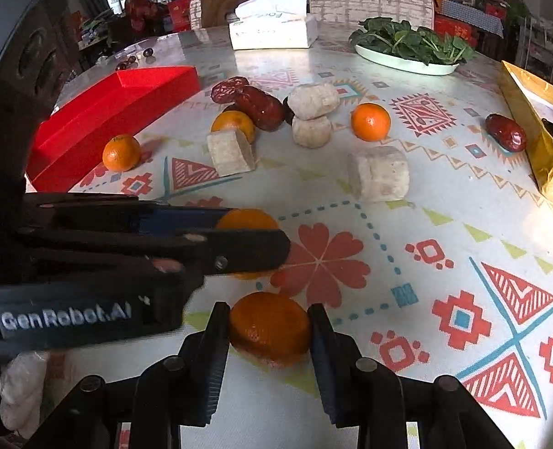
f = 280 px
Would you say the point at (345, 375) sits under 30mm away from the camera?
no
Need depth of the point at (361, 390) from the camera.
around 66mm
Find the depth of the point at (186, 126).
around 261mm
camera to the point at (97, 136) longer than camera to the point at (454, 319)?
yes
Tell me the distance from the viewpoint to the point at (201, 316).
around 133mm
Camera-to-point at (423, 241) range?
around 146mm
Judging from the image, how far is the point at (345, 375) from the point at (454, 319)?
around 83mm
